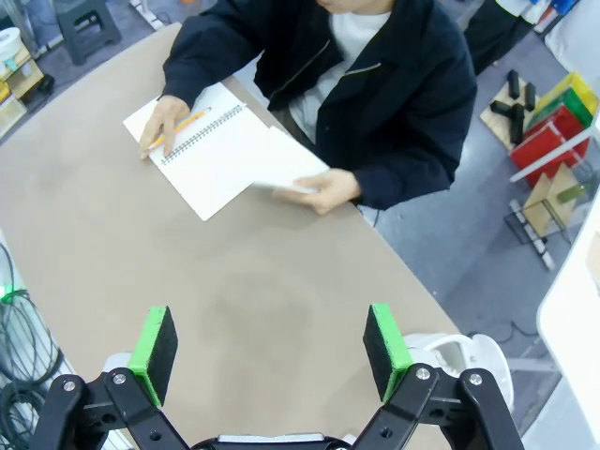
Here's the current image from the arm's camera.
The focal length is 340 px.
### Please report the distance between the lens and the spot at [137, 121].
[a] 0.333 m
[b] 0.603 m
[b]

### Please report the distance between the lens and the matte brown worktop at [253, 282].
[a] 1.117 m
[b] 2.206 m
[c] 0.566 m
[c]

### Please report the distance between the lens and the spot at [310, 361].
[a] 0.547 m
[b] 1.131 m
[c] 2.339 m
[a]

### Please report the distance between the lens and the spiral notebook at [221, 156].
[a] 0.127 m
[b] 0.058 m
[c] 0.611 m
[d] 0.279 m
[c]

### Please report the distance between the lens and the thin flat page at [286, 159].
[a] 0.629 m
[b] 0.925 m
[a]

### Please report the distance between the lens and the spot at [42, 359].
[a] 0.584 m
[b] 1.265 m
[a]

